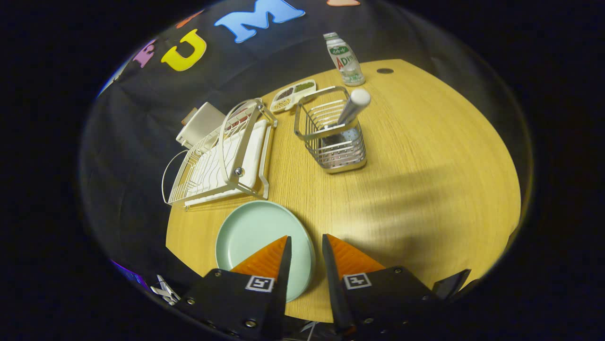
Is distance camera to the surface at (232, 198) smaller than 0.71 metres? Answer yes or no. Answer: yes
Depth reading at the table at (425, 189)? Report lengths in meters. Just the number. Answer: 0.152
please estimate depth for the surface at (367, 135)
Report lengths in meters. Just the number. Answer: 0.243
